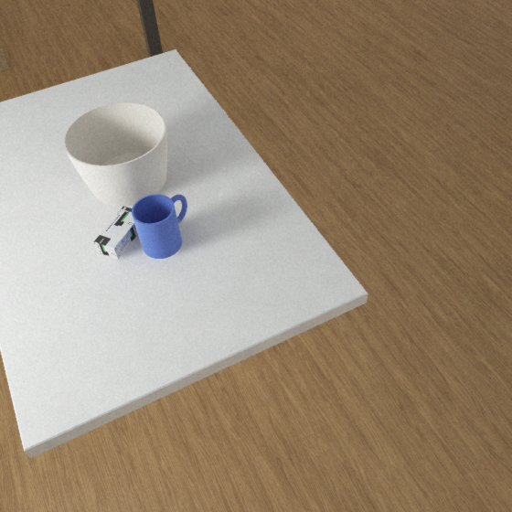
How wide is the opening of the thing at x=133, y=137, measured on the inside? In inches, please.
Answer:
7.1
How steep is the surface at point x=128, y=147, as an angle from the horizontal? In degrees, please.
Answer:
78
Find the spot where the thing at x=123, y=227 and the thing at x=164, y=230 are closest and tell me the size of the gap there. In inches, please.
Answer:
0.6
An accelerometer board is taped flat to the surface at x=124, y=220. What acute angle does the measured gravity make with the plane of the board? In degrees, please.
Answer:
90
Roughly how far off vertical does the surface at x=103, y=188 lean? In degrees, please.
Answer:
10
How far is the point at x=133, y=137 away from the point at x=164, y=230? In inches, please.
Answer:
11.8
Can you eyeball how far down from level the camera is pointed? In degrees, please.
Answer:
50
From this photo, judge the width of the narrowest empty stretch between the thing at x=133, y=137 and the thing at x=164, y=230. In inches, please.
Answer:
2.6
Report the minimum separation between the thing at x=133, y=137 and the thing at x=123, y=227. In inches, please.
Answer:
0.9
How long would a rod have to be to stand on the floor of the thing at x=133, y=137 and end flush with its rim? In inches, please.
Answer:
4.3
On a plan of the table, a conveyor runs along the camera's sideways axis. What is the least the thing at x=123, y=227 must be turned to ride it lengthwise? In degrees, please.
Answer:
65
